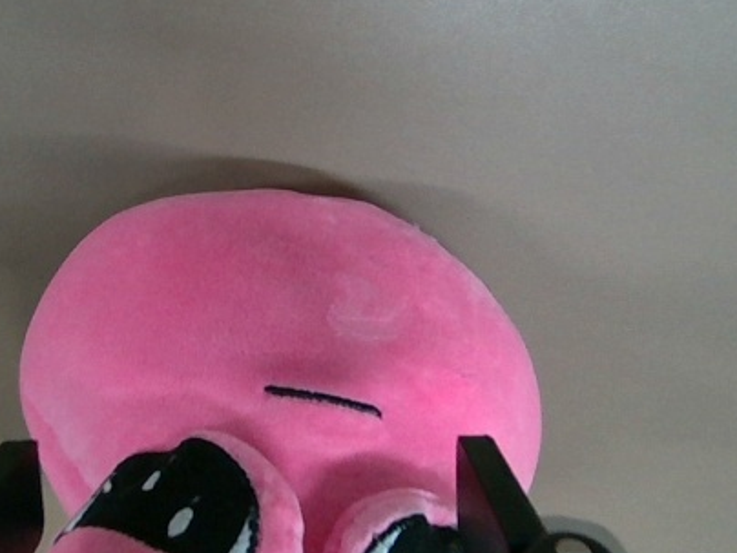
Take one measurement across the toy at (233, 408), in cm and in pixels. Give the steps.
True size ≈ 17.3 cm
Edges: (24, 408), (539, 408)
Apparent size = 539 − 24 = 515 px
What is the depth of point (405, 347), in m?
0.208
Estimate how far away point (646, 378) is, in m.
0.321
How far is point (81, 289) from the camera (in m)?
0.227
